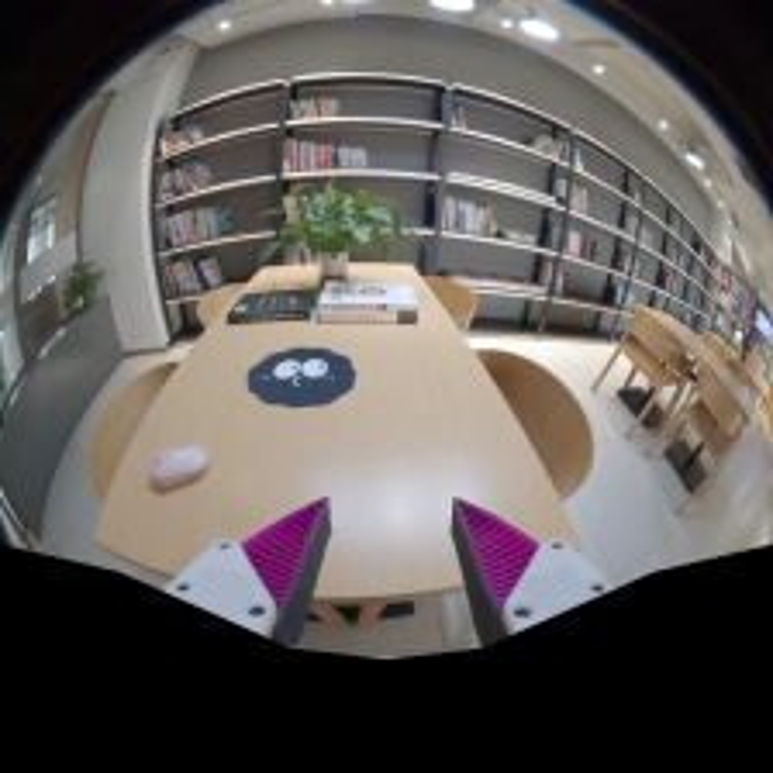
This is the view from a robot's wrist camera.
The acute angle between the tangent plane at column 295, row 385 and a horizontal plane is 1 deg.
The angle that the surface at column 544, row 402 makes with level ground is 69 deg.
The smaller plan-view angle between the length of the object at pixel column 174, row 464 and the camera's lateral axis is 37 deg.
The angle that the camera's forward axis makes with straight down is 53 deg.
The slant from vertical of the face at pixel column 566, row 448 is 21 deg.
